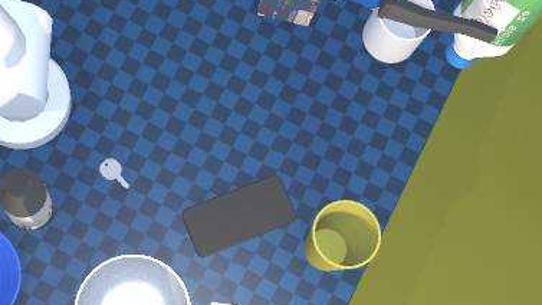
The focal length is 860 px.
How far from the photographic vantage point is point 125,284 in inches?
42.42

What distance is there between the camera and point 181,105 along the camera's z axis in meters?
1.159

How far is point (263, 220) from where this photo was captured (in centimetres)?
112.5

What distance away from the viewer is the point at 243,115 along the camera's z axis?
1169 mm

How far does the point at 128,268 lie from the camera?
3.513 ft

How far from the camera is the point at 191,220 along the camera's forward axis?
3.642 feet
